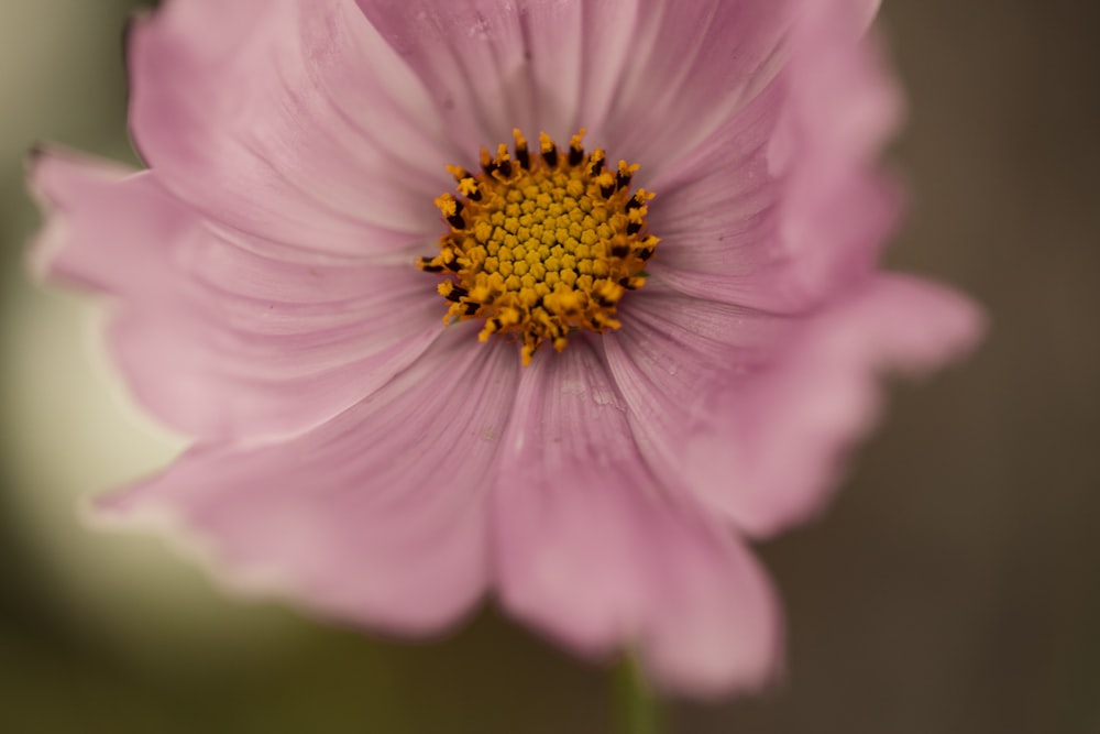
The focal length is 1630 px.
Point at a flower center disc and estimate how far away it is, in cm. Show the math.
Pixel: (541, 243)
Edge pixels: (440, 287), (651, 195)
Span in the image = sqrt((651 - 440)^2 + (287 - 195)^2) = 230 px
True span: about 1.6 cm
Depth = focal length * true span / span in the image = 1630 * 1.6 / 230 = 11.3 cm
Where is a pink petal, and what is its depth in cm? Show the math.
Pixel: (358, 497)
Edge pixels: (107, 517), (496, 451)
Span in the image = sqrt((496 - 107)^2 + (517 - 451)^2) = 395 px
True span: about 2.4 cm
Depth = focal length * true span / span in the image = 1630 * 2.4 / 395 = 9.9 cm
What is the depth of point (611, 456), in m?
0.107
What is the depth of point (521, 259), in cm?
11.6
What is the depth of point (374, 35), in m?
0.113
